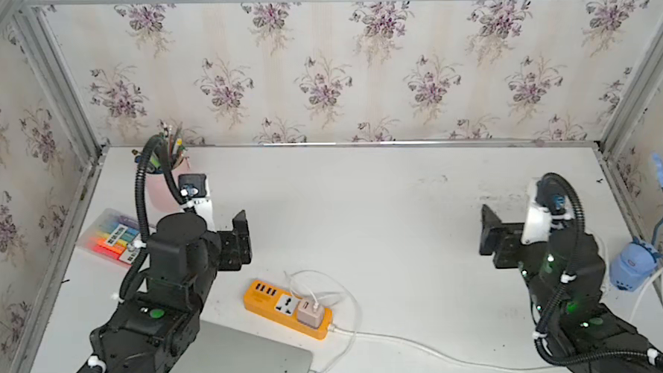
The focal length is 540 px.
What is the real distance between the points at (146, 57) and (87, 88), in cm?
15.8
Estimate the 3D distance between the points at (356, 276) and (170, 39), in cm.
58.1
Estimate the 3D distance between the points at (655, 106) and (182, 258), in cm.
101.2
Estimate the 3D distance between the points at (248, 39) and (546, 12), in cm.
57.5
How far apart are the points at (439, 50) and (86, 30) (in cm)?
68.2
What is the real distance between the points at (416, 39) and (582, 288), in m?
0.63
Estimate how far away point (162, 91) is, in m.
1.14
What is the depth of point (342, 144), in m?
1.25
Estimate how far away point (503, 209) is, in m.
1.12
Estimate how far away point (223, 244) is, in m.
0.73
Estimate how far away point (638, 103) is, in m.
1.15
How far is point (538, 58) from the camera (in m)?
1.11
